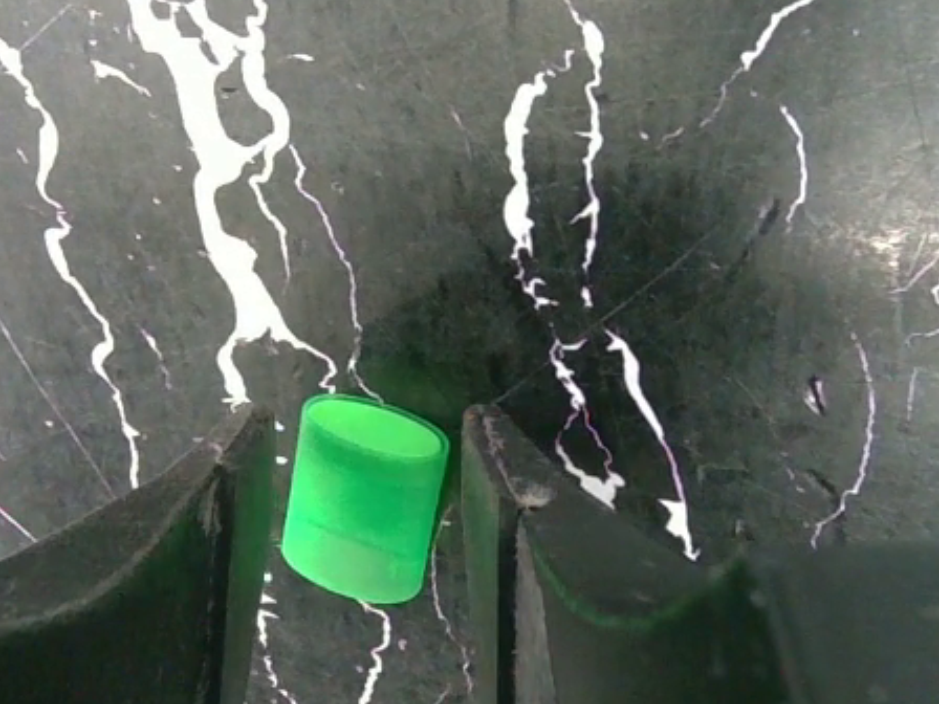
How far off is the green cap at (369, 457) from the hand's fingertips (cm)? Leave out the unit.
0.7

